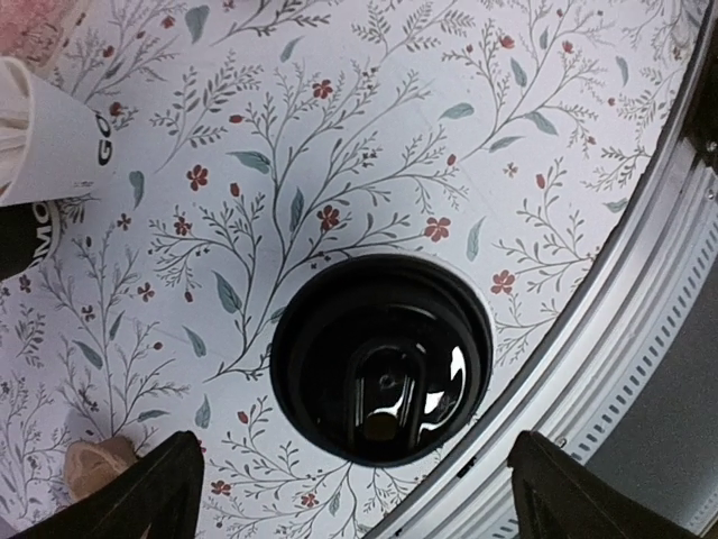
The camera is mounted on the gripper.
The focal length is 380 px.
The distance between the lens and point (x=421, y=211) is 25.3 cm.
The range from the camera to point (x=137, y=210) is 24.6 cm.
The segment joining point (x=607, y=275) and point (x=421, y=211) has a length of 16.6 cm.
The camera's distance to point (x=426, y=519) comes out to 28.8 cm.
The 3D distance between point (x=348, y=451) and point (x=426, y=519) comes to 23.5 cm.
From where the picture was taken, point (x=629, y=175) is about 25.4 cm away.
Between point (x=607, y=275) and point (x=348, y=451), the greater distance from the camera belongs to point (x=607, y=275).
